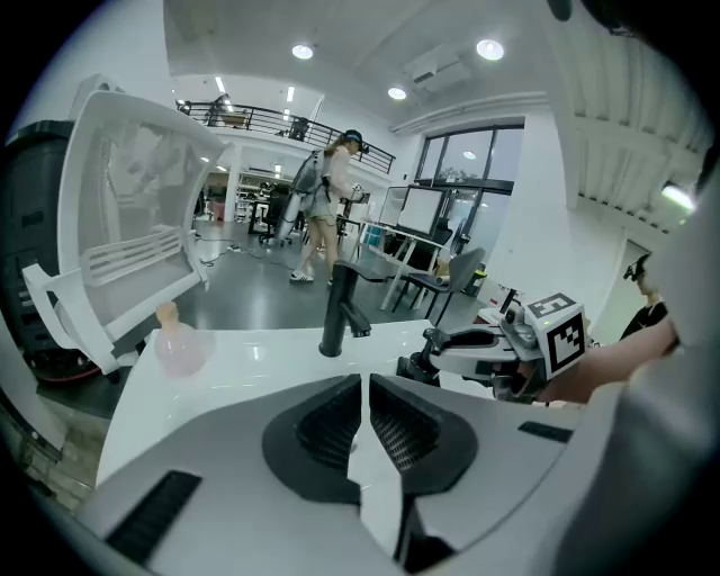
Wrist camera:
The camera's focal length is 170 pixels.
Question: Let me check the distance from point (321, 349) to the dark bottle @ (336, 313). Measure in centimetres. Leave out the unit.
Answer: 9.1

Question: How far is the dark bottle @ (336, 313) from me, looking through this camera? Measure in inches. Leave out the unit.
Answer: 11.1

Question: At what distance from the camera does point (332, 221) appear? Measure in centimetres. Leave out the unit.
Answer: 140.2

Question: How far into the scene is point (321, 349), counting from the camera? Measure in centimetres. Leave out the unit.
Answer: 31.6

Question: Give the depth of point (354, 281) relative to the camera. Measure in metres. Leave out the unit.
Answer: 0.271

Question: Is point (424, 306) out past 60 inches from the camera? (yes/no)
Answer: yes

